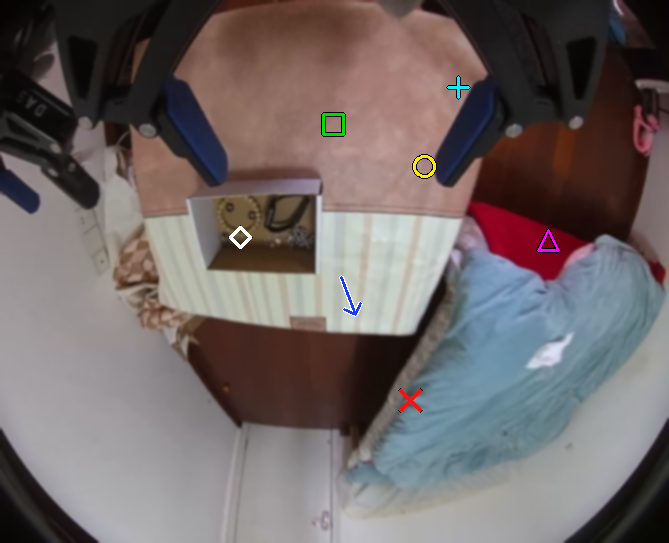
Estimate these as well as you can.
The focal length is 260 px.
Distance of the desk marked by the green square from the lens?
12 in
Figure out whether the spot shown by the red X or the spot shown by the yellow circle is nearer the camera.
the spot shown by the yellow circle
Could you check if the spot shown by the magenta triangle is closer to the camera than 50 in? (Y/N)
Y
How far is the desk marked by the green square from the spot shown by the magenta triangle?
27 in
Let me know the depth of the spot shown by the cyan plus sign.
11 in
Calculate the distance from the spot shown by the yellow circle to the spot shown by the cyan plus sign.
5 in
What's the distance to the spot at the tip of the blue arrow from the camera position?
20 in
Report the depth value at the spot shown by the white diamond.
16 in
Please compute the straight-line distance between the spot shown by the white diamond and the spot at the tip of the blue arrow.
11 in
